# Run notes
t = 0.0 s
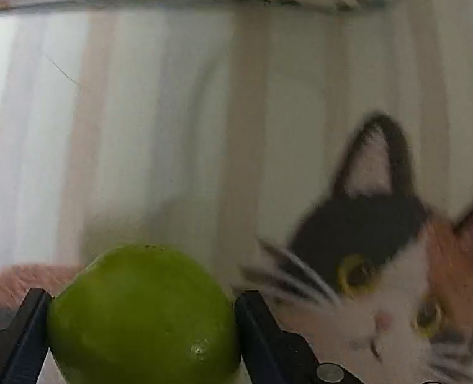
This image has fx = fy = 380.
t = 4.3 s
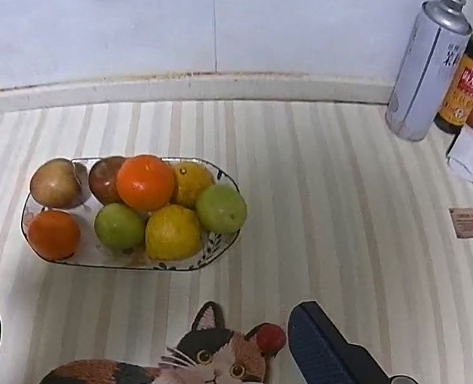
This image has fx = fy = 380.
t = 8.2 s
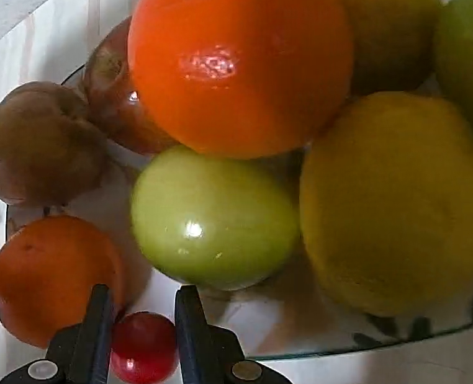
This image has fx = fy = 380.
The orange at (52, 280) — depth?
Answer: 13.5 cm
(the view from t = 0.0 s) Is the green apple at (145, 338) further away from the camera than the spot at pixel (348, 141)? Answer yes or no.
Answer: no
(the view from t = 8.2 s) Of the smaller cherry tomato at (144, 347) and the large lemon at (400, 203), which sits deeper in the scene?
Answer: the smaller cherry tomato
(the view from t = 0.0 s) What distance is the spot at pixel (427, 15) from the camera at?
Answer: 15.0 cm
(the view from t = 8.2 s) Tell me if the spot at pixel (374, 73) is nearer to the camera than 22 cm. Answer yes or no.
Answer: yes
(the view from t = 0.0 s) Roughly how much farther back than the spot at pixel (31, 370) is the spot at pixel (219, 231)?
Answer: 6.5 cm
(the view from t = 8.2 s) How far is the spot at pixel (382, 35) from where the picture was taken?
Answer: 10.6 cm
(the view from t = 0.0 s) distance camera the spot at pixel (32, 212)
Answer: 14.4 cm
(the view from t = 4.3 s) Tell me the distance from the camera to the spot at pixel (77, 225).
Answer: 46.0 cm
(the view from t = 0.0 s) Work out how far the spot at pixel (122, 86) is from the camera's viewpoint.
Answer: 14.7 cm
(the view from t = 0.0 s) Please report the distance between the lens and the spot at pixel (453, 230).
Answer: 14.4 cm
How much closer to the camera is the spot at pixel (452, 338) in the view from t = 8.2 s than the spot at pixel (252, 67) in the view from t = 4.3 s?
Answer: 45.5 cm
